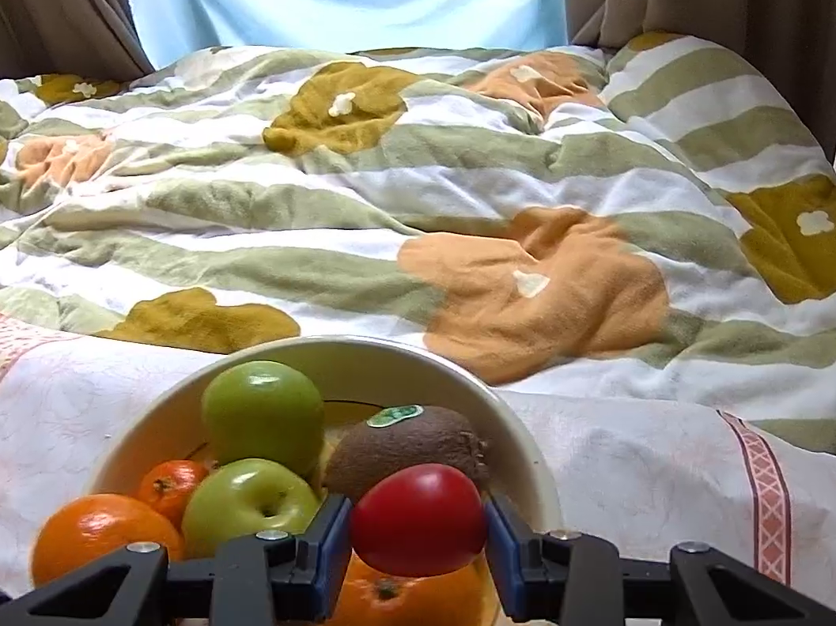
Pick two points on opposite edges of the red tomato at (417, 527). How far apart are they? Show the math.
Physical size: about 2.6 cm
Endpoints: (406, 468), (428, 577)
Size in pixels = sqrt((428 - 406)^2 + (577 - 468)^2) = 111 px
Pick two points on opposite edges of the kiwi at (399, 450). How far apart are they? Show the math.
Physical size: about 6.1 cm
Endpoints: (326, 459), (484, 441)
Size in pixels = sqrt((484 - 326)^2 + (459 - 441)^2) = 159 px
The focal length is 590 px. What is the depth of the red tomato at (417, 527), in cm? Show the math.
Depth = focal length * physical size / size in pixels = 590 * 2.6 / 111 = 13.8 cm
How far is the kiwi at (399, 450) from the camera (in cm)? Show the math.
Depth = focal length * physical size / size in pixels = 590 * 6.1 / 159 = 22.6 cm
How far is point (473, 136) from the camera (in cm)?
71.0
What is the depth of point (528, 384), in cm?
52.3
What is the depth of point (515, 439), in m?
0.223
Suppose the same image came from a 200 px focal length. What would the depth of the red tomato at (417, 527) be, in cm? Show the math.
Depth = focal length * physical size / size in pixels = 200 * 2.6 / 111 = 4.7 cm
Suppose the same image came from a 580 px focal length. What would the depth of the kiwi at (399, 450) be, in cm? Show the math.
Depth = focal length * physical size / size in pixels = 580 * 6.1 / 159 = 22.3 cm
